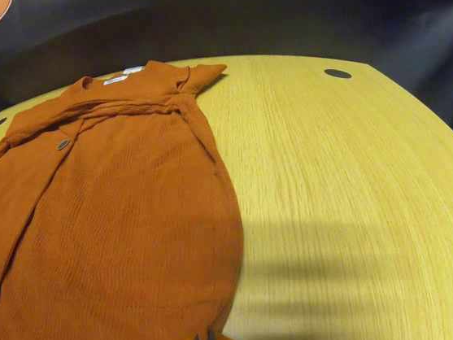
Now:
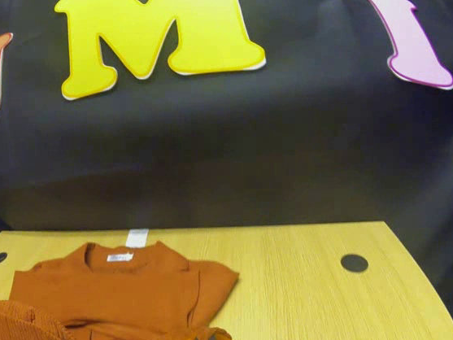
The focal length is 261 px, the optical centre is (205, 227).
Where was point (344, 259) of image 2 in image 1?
[329, 71]
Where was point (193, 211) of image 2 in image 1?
[184, 45]
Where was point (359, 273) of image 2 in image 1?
[345, 78]
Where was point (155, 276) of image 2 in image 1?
[150, 82]
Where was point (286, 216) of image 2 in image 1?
[270, 49]
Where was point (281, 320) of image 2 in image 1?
[269, 97]
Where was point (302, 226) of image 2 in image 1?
[286, 60]
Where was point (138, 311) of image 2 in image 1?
[134, 98]
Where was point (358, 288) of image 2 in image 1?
[341, 89]
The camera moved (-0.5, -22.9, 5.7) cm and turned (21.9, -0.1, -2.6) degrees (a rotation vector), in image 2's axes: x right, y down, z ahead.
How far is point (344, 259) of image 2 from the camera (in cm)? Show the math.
Match in image 1: (329, 71)
Lens distortion: too large to triangulate
Depth: about 44.4 cm
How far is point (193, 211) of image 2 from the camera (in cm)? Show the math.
Match in image 1: (184, 45)
Lens distortion: too large to triangulate
Depth: about 53.9 cm
